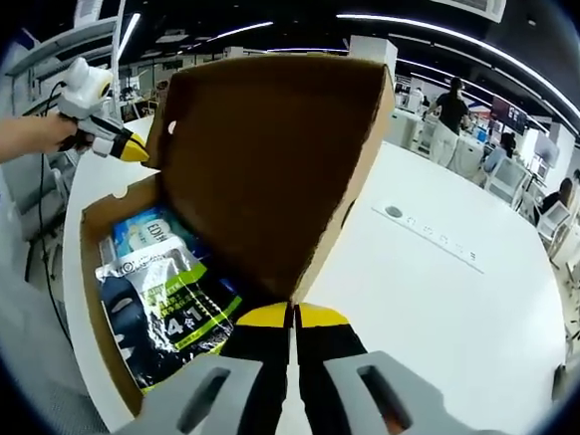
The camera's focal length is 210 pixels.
Of the point at x=427, y=333 and the point at x=376, y=190, the more distant from the viewpoint is the point at x=376, y=190.
The camera is separated from the point at x=131, y=173 by 46.5 cm.
The estimated depth of the dark-green pouch seen at x=166, y=320 from the camera is 13.9 cm.
Of the point at x=387, y=50 and the point at x=394, y=334, the lower depth value goes to the point at x=394, y=334.
The camera sees the point at x=423, y=73 at a depth of 416.6 cm.
